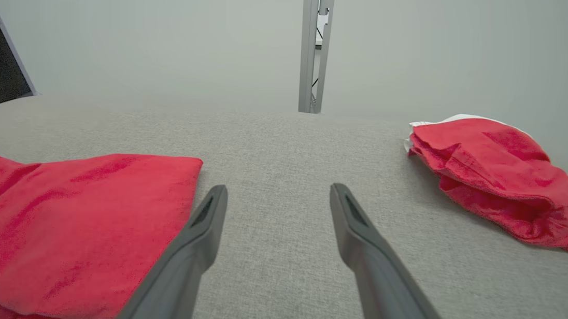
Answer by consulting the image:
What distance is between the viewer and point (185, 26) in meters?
0.694

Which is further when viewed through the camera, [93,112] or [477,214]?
[93,112]

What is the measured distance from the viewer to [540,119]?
2.117 feet

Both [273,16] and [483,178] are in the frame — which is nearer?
[483,178]

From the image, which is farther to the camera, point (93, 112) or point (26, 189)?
point (93, 112)

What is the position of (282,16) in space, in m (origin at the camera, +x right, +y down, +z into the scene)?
(-0.004, -0.354, 0.645)

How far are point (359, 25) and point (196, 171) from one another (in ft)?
1.884

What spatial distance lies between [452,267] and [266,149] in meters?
0.221

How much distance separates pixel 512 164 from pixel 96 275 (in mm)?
367

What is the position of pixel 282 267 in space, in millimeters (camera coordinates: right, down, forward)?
(-2, 81, 188)

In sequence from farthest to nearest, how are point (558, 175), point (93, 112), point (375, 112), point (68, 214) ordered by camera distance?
point (375, 112) > point (93, 112) > point (558, 175) > point (68, 214)

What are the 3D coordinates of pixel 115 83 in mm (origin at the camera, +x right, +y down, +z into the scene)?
(-557, -253, 825)

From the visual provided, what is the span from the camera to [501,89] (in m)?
0.631

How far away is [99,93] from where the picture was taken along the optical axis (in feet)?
2.814

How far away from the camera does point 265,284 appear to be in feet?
0.583

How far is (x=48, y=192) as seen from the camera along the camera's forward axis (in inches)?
7.67

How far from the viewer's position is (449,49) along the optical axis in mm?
616

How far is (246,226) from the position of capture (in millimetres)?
217

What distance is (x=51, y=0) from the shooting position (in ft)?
2.340

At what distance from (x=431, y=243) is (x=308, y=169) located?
136 millimetres

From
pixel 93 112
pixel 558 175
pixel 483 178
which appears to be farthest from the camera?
pixel 93 112

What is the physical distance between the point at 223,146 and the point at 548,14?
0.739 metres

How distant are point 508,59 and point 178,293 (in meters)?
0.811
